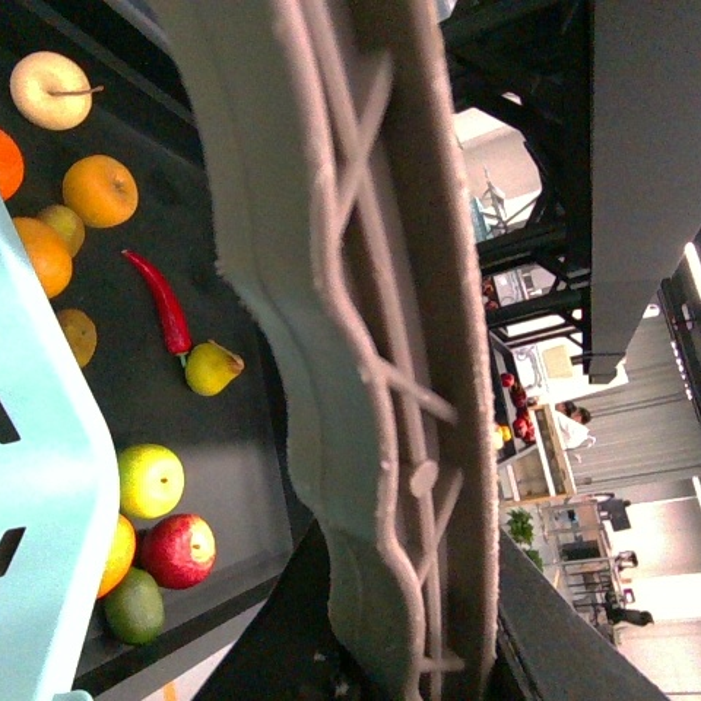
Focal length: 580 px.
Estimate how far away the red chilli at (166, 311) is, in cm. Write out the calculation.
True span ≈ 13.4 cm
Edges: (140, 255), (185, 352)
Apparent span = √((185 − 140)² + (352 − 255)²) = 107 px
Depth = focal length × true span ÷ apparent span = 580 × 13.4 ÷ 107 = 72.6 cm
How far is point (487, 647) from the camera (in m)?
0.07
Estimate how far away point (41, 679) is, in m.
0.18
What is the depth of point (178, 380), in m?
0.77
